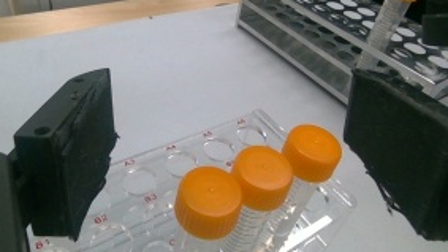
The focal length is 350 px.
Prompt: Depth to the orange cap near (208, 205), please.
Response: Approximately 4 inches

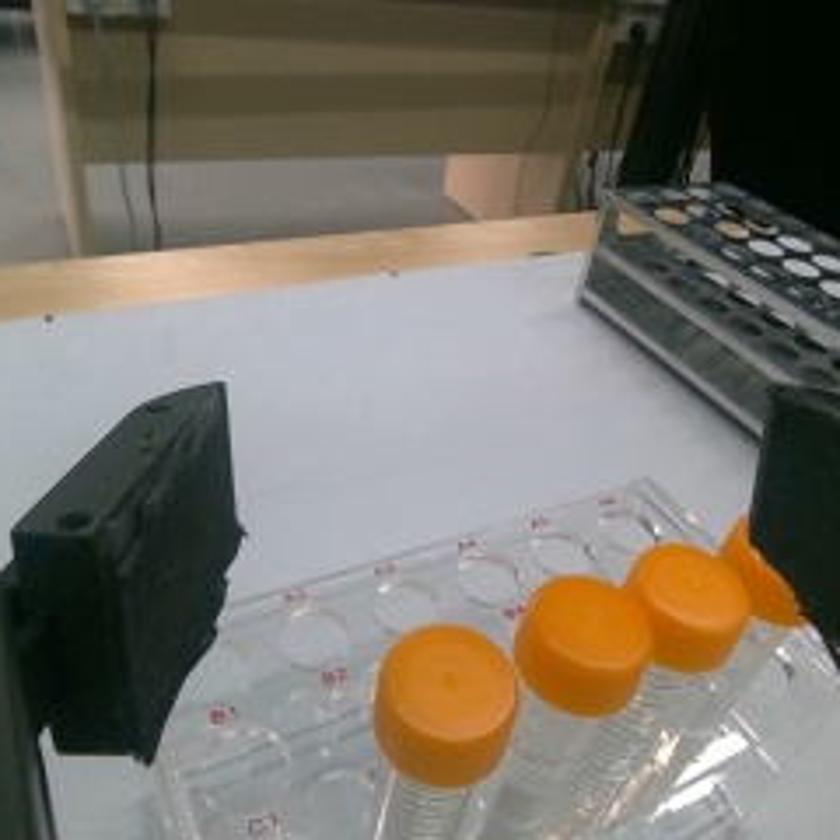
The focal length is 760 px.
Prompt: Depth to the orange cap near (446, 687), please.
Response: Approximately 4 inches

